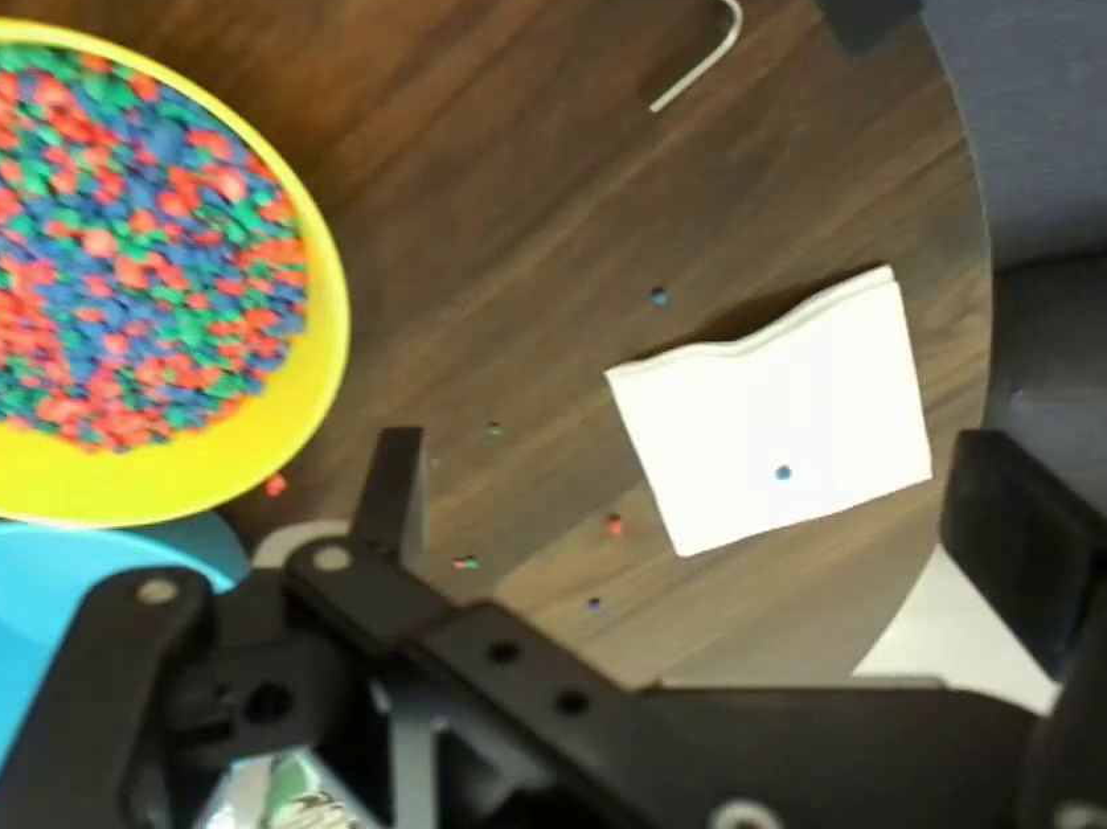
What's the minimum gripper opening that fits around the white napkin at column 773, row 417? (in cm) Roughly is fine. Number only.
12
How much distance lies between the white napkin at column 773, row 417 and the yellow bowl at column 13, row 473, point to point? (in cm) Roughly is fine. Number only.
30
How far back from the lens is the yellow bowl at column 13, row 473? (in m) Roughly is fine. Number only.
0.34
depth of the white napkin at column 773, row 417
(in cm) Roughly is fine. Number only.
42
